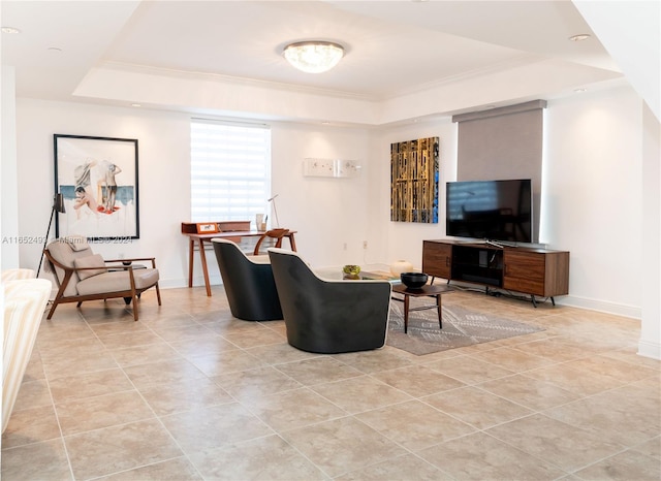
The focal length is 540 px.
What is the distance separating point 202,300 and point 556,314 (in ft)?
13.0

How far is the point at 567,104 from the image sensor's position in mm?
6195

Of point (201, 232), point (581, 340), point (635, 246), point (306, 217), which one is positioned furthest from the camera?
point (306, 217)

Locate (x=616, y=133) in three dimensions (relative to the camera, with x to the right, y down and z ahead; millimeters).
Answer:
(3009, -1126, 5738)

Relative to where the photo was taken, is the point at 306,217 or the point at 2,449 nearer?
the point at 2,449

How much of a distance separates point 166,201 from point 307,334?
3.92 metres

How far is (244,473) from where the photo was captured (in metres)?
2.41

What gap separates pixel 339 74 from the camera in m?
6.80

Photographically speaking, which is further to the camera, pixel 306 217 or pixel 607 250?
pixel 306 217

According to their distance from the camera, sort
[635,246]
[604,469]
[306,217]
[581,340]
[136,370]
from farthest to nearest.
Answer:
[306,217] > [635,246] > [581,340] > [136,370] > [604,469]

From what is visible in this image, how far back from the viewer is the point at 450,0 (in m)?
3.23

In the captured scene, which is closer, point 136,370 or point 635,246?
point 136,370

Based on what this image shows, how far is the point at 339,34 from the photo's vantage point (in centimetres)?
520

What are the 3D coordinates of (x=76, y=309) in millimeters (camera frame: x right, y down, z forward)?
(-2753, 746, 5914)

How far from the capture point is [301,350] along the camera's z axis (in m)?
4.32

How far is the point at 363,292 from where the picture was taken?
4133 millimetres

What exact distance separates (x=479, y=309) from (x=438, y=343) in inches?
64.9

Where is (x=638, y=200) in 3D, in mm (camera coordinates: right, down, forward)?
(3146, -406, 5559)

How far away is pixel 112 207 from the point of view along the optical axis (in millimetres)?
6930

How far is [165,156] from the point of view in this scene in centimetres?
730

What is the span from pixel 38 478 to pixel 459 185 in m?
5.91

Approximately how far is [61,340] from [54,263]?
1023 mm

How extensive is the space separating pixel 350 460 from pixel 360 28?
12.7 feet
